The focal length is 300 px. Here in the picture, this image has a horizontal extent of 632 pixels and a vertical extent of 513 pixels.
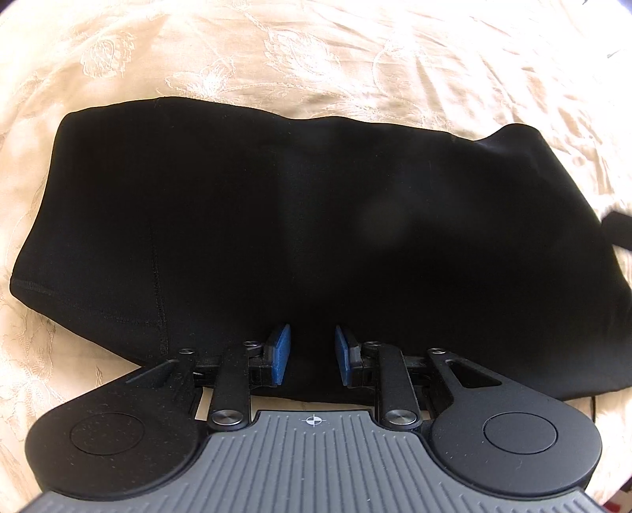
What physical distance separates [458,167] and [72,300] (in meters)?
0.21

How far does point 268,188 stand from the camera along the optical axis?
129 mm

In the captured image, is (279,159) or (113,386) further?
(279,159)

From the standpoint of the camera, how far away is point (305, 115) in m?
0.15

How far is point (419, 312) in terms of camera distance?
137 mm

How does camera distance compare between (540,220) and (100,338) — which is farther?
(540,220)

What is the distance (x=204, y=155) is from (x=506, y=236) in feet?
0.53

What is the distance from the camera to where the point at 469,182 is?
13.8 cm

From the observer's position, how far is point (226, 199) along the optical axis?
0.13m

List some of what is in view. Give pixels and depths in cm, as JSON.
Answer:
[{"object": "black pants", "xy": [300, 221], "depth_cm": 13.1}]

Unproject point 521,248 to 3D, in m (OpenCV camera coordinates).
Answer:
(0.117, -0.008, 0.136)

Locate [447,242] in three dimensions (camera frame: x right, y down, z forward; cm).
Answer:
(6.6, -1.0, 13.4)

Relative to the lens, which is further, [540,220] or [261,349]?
[540,220]

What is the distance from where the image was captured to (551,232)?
13.2cm

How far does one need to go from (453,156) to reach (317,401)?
0.481ft

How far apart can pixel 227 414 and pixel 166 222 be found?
95 millimetres

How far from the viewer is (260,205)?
0.13 m

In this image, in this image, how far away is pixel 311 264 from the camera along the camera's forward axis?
0.430 feet
